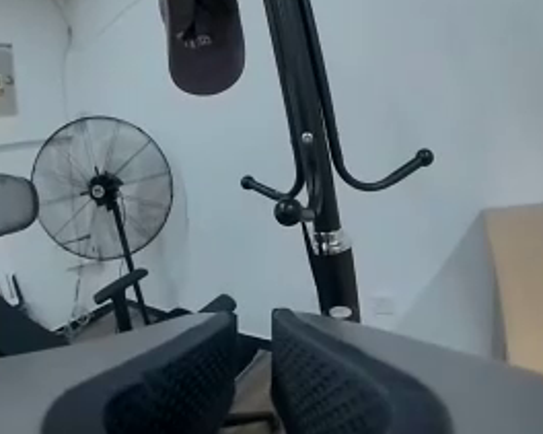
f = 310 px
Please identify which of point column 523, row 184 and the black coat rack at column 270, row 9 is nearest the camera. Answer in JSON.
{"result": "black coat rack at column 270, row 9"}
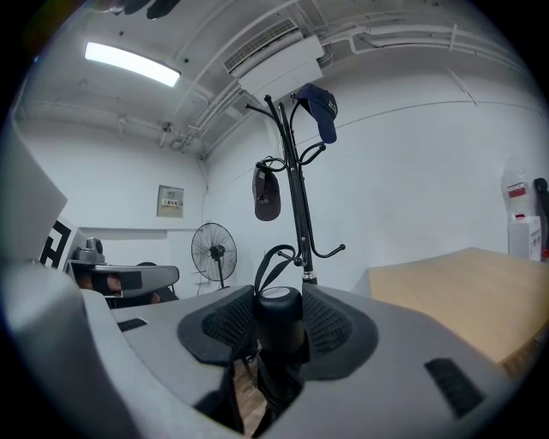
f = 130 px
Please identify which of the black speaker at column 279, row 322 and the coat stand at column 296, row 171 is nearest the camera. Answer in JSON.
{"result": "black speaker"}
